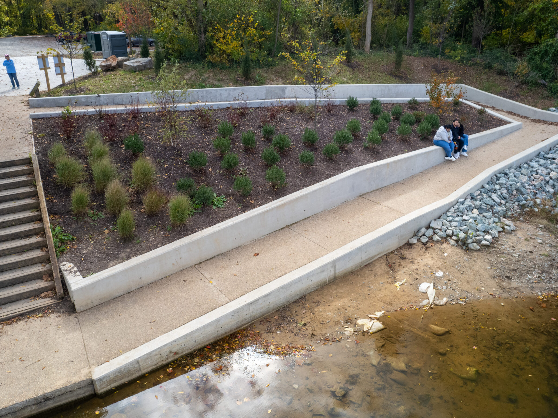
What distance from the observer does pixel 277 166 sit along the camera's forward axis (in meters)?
9.04

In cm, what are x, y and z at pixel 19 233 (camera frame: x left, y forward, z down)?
(462, 673, 44)

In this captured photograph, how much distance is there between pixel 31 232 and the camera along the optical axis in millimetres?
6802

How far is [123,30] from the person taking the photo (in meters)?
24.5

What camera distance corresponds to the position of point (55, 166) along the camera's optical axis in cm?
810

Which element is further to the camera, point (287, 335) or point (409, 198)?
point (409, 198)

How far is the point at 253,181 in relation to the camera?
8.48 metres

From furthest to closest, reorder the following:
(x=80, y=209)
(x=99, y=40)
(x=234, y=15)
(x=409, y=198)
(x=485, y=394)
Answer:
(x=99, y=40), (x=234, y=15), (x=409, y=198), (x=80, y=209), (x=485, y=394)

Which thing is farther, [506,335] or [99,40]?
[99,40]

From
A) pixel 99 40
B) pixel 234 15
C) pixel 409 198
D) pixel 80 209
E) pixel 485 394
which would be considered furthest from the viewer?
pixel 99 40

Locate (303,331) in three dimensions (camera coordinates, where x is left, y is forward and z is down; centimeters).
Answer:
(-37, 592, 191)

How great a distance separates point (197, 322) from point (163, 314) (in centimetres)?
60

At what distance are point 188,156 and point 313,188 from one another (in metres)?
3.19

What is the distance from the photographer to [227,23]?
52.8ft

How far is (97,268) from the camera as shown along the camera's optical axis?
19.9ft

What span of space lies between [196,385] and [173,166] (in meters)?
5.10

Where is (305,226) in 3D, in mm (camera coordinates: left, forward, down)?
(-562, 7894, 373)

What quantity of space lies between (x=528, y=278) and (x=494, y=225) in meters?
1.49

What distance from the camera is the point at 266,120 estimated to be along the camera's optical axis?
11081 millimetres

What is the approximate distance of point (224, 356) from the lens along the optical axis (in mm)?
5496

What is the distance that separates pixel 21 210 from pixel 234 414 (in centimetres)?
558

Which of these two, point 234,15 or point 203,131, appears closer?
point 203,131

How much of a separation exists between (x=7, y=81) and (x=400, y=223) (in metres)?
16.7
